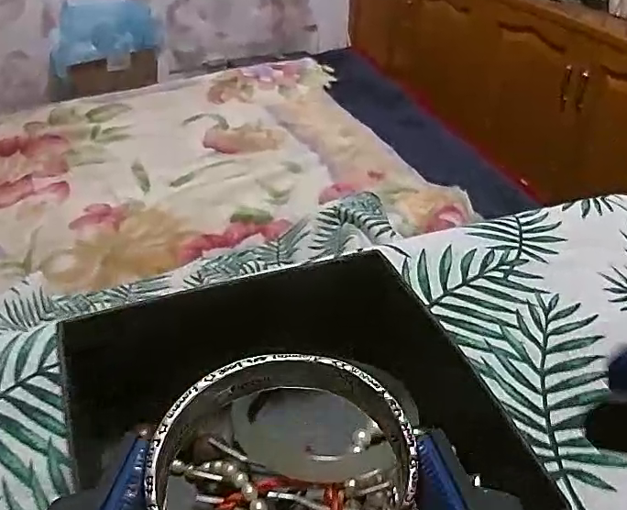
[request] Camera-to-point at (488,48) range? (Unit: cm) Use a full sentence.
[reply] The depth of the point at (488,48) is 156.2 centimeters.
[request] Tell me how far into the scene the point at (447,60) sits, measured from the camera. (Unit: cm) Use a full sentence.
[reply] The z-distance from the camera to the point at (447,60) is 173.5 centimeters.
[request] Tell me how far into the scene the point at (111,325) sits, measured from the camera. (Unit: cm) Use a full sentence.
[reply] The depth of the point at (111,325) is 18.8 centimeters.
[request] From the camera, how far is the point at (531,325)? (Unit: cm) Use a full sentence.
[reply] The point at (531,325) is at a depth of 27.6 centimeters.
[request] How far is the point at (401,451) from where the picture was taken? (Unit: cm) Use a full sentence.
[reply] Measured from the camera, the point at (401,451) is 12.2 centimeters away.
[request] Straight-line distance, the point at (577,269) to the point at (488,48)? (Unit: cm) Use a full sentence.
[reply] The point at (488,48) lies at a distance from the point at (577,269) of about 144.5 centimeters.
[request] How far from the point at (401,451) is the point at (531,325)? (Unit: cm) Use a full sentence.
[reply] The distance of the point at (531,325) from the point at (401,451) is about 18.0 centimeters.
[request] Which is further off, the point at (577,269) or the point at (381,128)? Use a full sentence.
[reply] As for the point at (577,269) and the point at (381,128), the farther away is the point at (381,128).
